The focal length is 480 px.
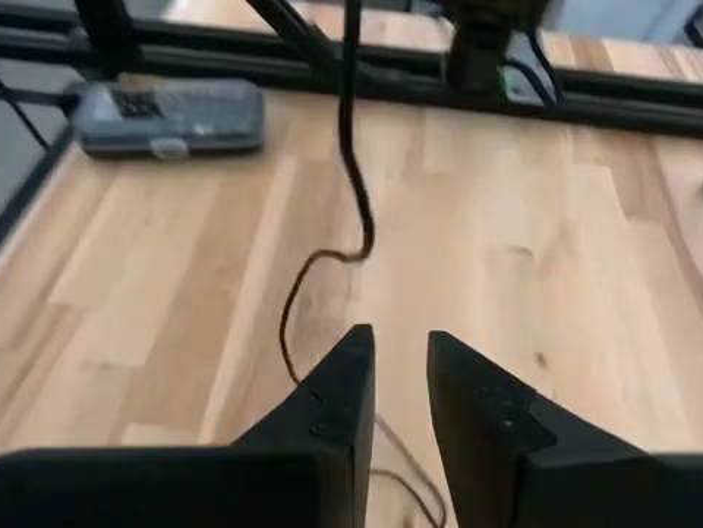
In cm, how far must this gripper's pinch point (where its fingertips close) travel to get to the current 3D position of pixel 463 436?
3.2

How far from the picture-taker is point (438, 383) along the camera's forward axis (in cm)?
9.3

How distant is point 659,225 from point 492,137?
6.56 inches

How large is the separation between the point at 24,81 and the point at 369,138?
1706 millimetres

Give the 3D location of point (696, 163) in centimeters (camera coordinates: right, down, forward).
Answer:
(33.7, -9.8, 45.4)

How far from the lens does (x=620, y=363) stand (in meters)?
0.326

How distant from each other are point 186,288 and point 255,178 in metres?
0.119

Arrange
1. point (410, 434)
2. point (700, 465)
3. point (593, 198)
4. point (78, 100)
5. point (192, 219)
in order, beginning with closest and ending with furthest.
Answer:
point (700, 465), point (410, 434), point (192, 219), point (593, 198), point (78, 100)

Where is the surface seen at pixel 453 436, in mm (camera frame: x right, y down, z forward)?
(18, 31, 85)

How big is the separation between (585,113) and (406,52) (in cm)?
19.4

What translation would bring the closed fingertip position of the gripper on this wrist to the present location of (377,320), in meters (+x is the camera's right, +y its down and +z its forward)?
(0.006, 0.021, 0.227)

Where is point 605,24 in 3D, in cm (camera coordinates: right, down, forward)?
(76.7, -72.3, 141.0)

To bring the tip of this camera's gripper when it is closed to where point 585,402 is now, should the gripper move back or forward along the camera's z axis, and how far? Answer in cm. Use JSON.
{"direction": "forward", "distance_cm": 19.9}

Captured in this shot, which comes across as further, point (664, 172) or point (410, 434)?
point (664, 172)

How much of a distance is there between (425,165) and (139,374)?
0.944 feet

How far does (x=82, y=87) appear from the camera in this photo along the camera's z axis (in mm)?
457

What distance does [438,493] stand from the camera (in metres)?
0.271

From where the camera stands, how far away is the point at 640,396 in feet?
1.025

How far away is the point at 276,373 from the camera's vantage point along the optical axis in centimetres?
30.9

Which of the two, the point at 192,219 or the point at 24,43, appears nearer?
the point at 192,219

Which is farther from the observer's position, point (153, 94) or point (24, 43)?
point (24, 43)

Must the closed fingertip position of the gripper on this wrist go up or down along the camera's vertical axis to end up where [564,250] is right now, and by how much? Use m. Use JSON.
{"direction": "up", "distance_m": 0.030}

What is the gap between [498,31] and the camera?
420 millimetres

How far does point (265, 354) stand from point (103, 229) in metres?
0.169

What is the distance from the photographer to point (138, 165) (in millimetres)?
411

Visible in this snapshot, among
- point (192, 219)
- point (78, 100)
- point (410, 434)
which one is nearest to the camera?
point (410, 434)

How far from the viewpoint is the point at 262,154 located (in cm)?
42.7
